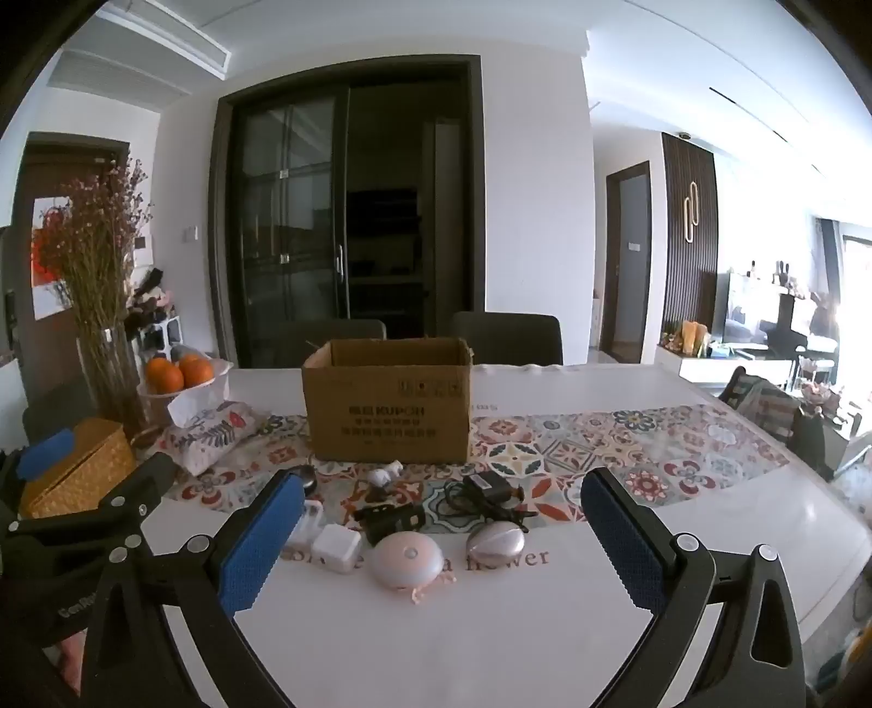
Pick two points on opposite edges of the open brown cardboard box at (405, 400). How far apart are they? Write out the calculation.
True size ≈ 22.9 cm
Opposite edges: (304, 400), (470, 400)
Size in the image = 470 - 304 = 166 px
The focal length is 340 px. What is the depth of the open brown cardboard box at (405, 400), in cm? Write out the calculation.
Distance from the camera = focal length · true size / size in the image = 340 · 22.9 / 166 = 46.9 cm
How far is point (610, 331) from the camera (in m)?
3.632
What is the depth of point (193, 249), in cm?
151.0
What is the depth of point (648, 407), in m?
0.638
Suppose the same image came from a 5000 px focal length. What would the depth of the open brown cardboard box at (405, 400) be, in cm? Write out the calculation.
Distance from the camera = focal length · true size / size in the image = 5000 · 22.9 / 166 = 689.8 cm
